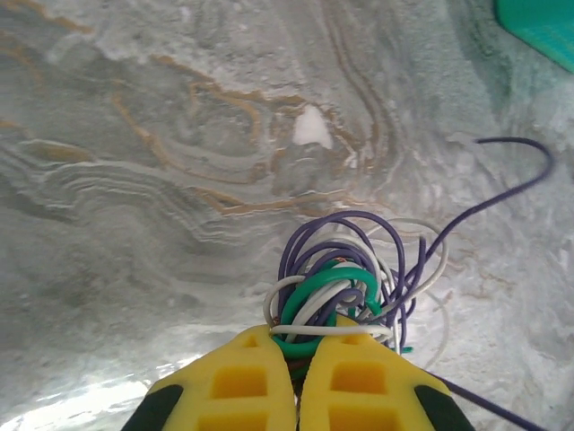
Find which of point (319, 108) and the marble table at pixel (134, 180) lies farther from the camera.
Point (319, 108)

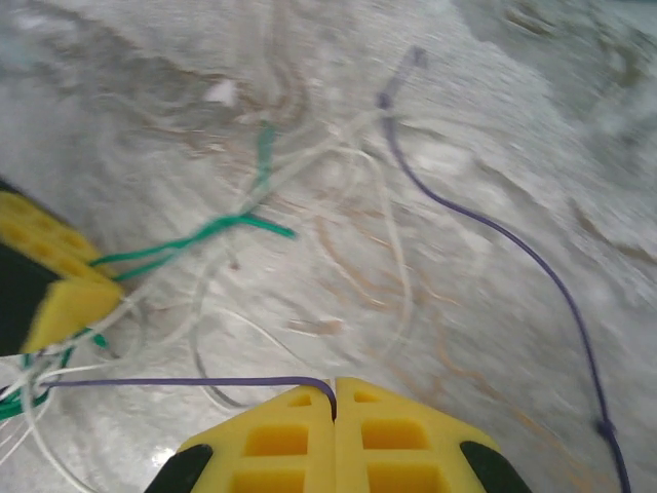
Find which of point (120, 51) and point (362, 209) lies farther from the camera.
Point (120, 51)

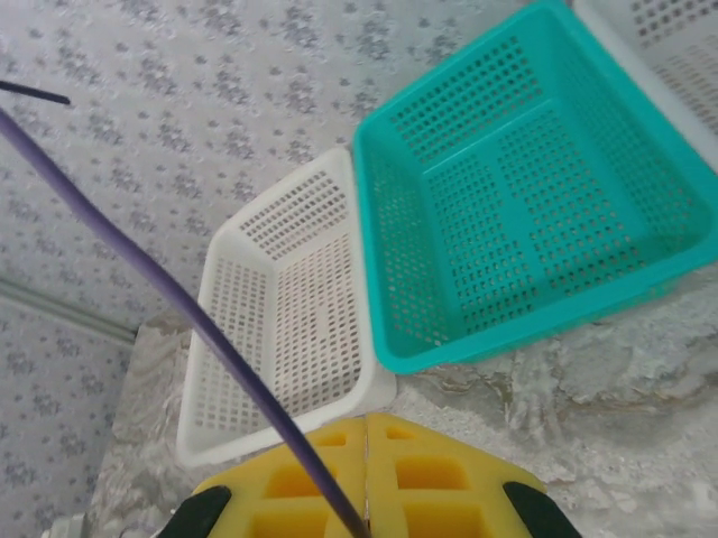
Find which of point (53, 504) and point (585, 362) lies farther from the camera.
Point (53, 504)

